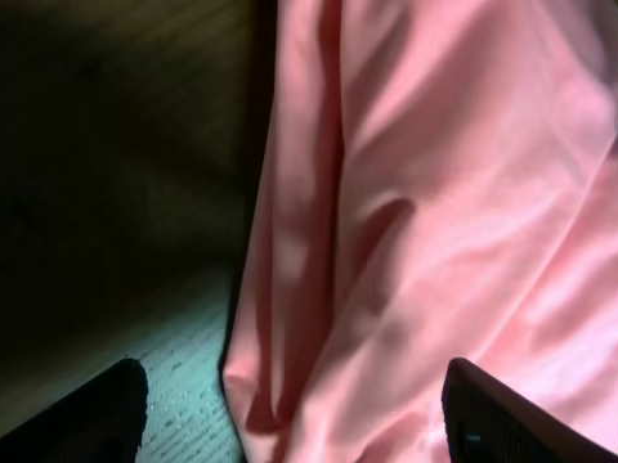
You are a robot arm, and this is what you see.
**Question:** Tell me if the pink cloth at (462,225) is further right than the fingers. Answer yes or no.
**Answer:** Yes

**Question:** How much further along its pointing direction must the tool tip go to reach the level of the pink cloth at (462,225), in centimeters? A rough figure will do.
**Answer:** Around 3 centimeters

